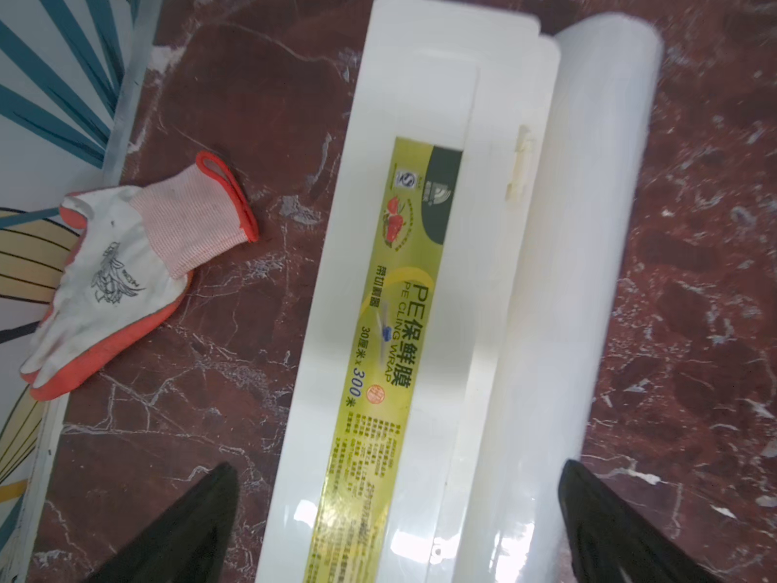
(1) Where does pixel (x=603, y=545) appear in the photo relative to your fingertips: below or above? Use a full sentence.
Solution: Pixel (x=603, y=545) appears below the fingertips in the photo.
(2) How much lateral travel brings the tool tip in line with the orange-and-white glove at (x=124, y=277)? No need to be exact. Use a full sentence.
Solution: The lateral offset of the orange-and-white glove at (x=124, y=277) from the gripper fingertips is 19 centimetres to the left.
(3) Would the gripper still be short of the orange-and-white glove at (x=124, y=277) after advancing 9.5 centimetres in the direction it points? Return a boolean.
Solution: True
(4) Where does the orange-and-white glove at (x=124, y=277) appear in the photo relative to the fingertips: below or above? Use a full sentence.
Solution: In the photo, the orange-and-white glove at (x=124, y=277) is above the fingertips.
